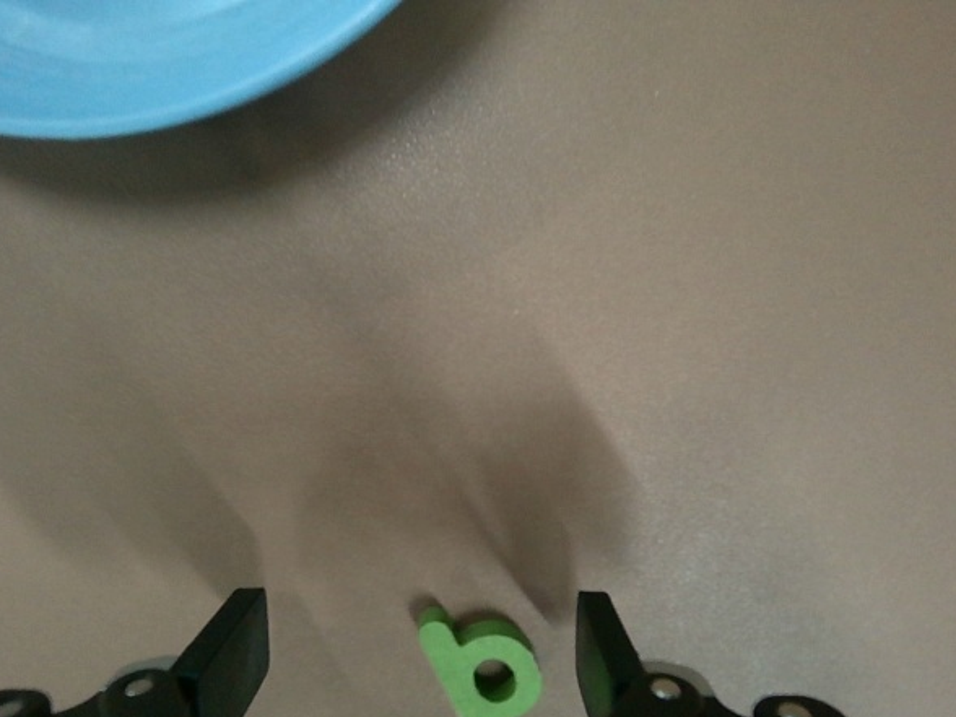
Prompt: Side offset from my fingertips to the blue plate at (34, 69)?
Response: left: 78 mm

